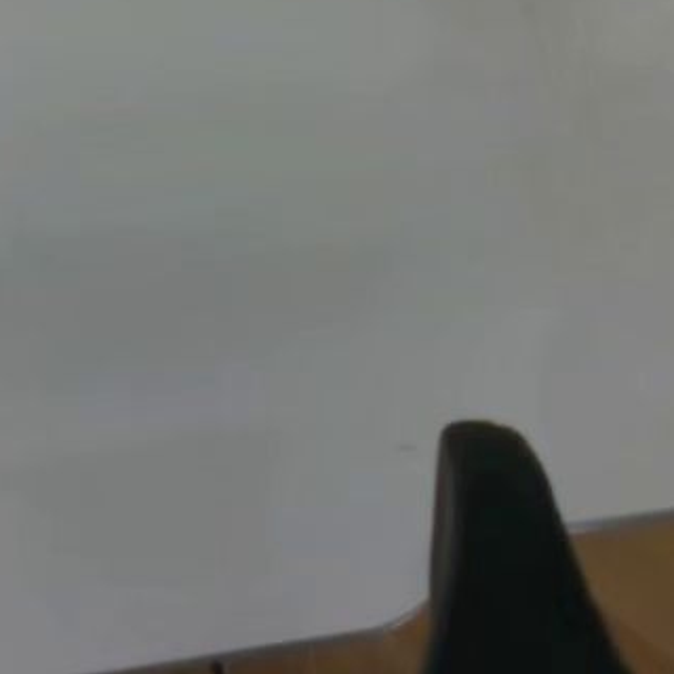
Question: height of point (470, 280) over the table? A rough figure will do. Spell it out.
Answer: Zero centimetres

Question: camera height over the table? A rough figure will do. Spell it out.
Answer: Forty-seven centimetres

